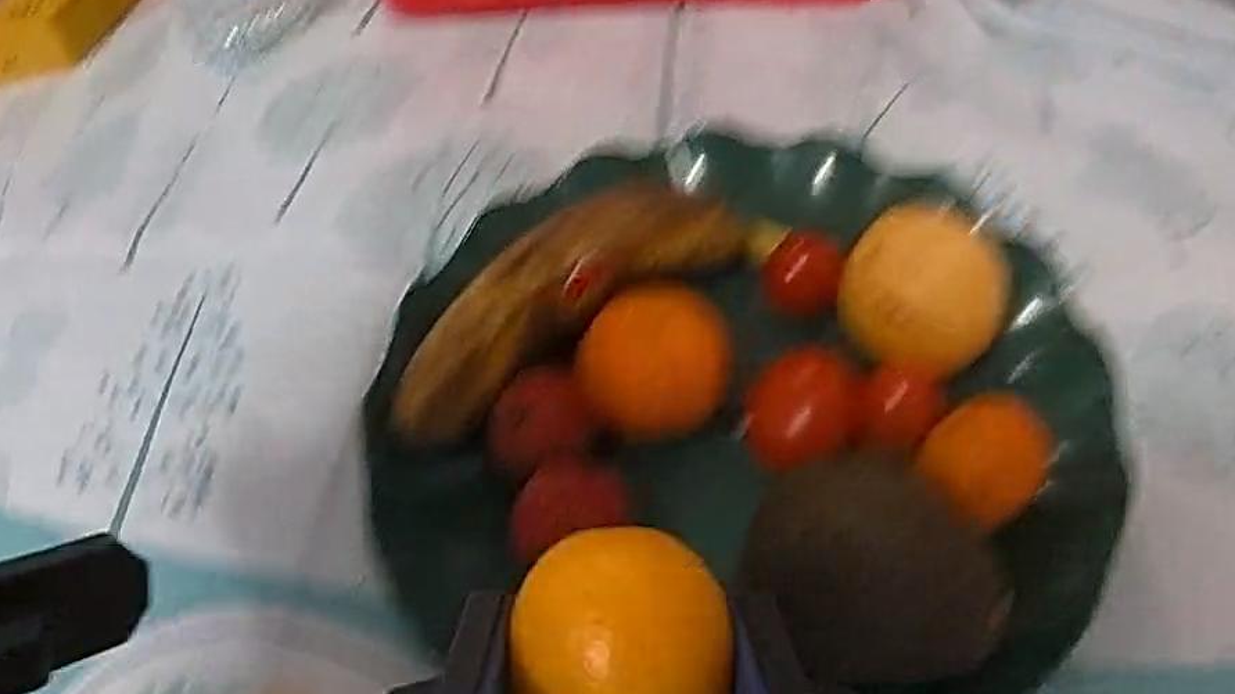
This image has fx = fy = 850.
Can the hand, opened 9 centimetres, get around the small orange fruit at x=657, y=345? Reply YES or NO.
YES
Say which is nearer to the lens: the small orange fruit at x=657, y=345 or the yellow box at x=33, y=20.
small orange fruit
